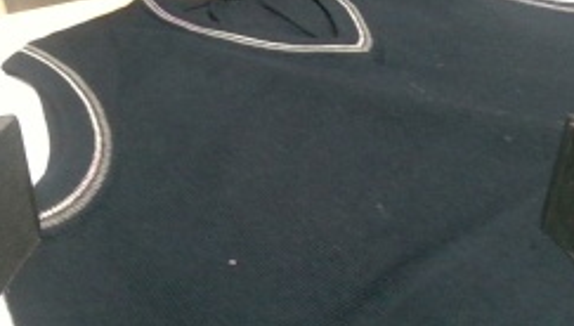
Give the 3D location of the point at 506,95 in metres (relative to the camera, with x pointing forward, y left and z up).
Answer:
(0.313, -0.131, 0.040)

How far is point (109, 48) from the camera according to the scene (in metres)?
0.347

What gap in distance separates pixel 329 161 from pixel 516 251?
9.0 cm

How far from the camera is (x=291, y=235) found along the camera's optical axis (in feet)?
0.687

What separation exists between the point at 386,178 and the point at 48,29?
0.289 meters

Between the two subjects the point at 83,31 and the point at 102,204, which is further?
the point at 83,31

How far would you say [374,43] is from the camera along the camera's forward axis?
37.3 centimetres

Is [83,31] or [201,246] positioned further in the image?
[83,31]

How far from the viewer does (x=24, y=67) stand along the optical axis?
1.067 feet

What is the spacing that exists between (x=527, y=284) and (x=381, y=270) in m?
0.055

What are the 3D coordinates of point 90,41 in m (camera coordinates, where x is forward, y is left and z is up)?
(0.356, 0.139, 0.086)

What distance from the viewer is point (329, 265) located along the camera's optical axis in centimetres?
19.7

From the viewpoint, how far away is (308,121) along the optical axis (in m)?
0.280

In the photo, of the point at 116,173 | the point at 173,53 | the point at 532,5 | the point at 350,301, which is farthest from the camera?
the point at 532,5

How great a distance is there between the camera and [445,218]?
0.222 meters

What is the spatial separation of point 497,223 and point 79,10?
360 millimetres

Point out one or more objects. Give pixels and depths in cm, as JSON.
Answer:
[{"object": "vest", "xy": [355, 192], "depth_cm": 23.4}]

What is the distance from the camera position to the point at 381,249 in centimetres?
20.6
